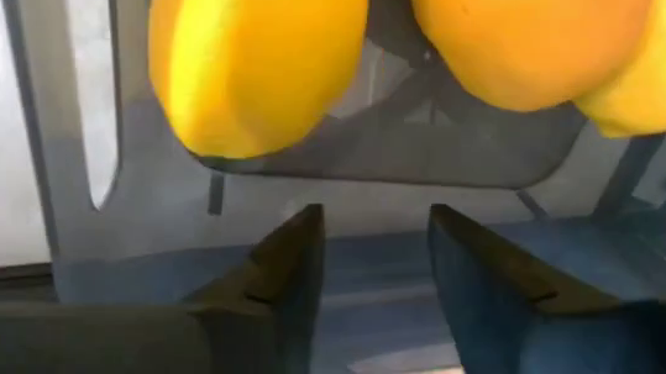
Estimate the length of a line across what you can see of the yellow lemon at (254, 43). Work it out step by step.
Real size ≈ 4.8 cm
Edges: (150, 43), (361, 43)
Size in the image = 361 - 150 = 211 px
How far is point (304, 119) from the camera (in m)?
0.097
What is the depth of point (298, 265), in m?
0.070
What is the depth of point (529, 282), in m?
0.064
